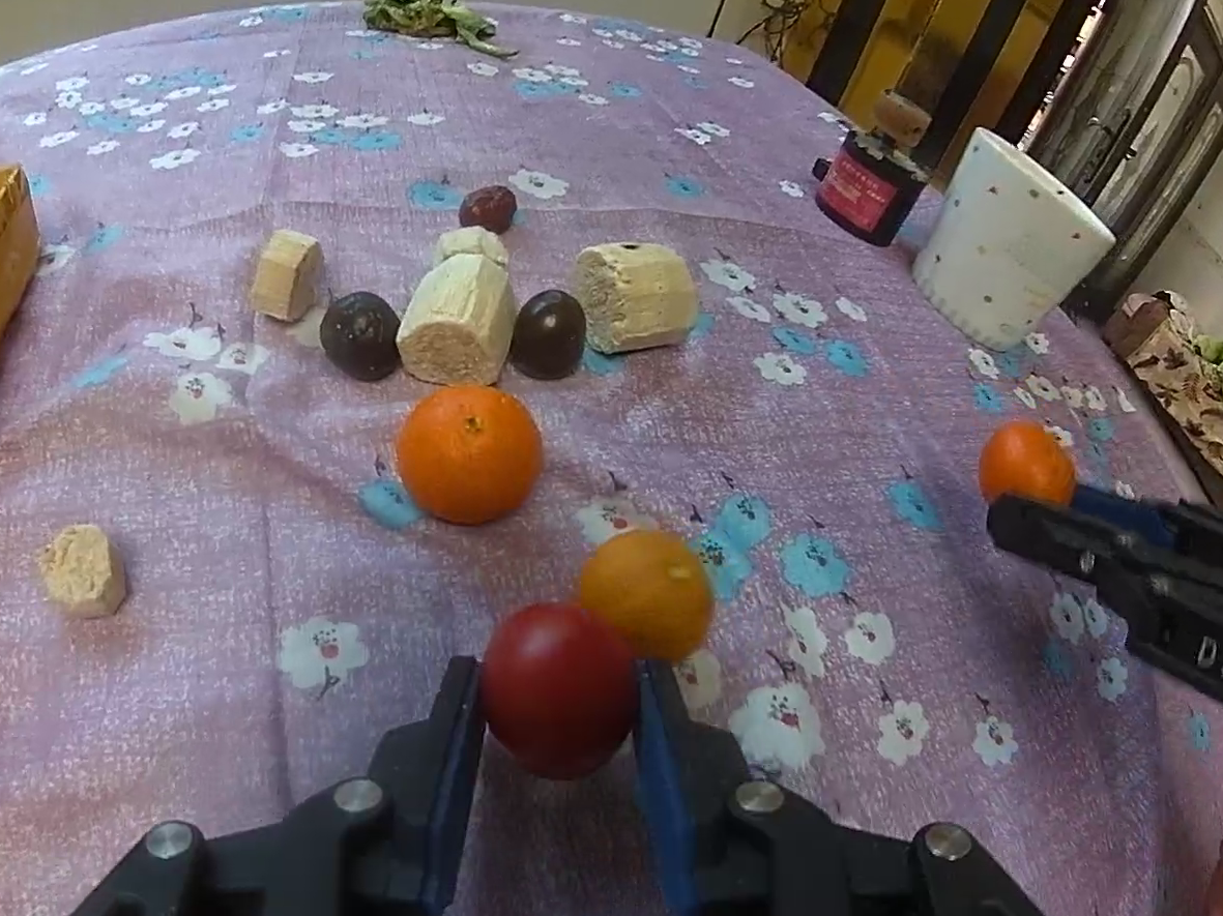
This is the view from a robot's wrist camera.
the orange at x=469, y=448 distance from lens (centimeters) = 14.4
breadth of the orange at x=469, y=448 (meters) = 0.034
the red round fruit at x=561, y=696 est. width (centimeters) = 2.7
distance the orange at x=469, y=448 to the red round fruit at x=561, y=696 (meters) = 0.064
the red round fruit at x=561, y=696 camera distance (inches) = 4.1
